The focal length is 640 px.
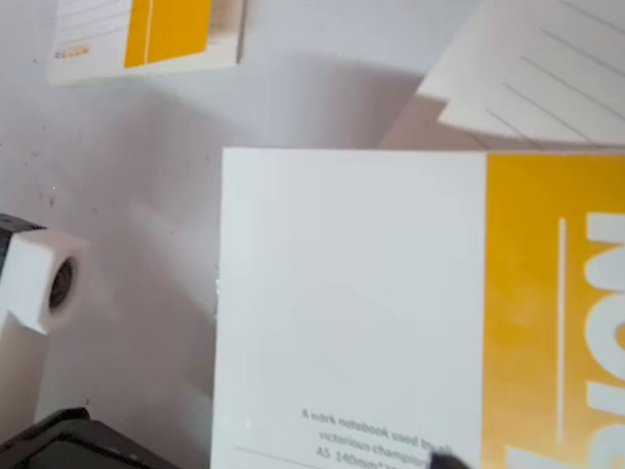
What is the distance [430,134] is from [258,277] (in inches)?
2.82

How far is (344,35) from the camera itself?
252 millimetres

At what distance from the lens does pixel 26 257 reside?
0.22m

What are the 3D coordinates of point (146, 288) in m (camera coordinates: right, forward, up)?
(-0.077, 0.295, -0.024)

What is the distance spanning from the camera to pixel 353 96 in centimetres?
24.7

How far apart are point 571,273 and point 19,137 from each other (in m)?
0.30

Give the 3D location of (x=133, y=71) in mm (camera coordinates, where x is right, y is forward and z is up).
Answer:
(-89, 309, 77)

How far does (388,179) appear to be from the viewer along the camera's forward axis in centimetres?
21.0

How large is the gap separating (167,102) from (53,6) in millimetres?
130

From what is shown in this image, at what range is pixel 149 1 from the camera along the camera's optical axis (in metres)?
0.30

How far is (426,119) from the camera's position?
0.23 m

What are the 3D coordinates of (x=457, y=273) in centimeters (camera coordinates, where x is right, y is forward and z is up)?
(3.8, 20.5, -0.9)

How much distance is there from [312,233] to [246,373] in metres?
0.05

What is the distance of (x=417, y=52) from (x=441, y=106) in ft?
0.07

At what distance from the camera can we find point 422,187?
0.21 m

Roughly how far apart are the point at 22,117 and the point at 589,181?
30.5cm

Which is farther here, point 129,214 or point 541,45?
point 129,214

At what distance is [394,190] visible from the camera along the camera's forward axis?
21.0 cm

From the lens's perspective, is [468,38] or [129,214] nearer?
[468,38]

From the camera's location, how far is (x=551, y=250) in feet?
0.65
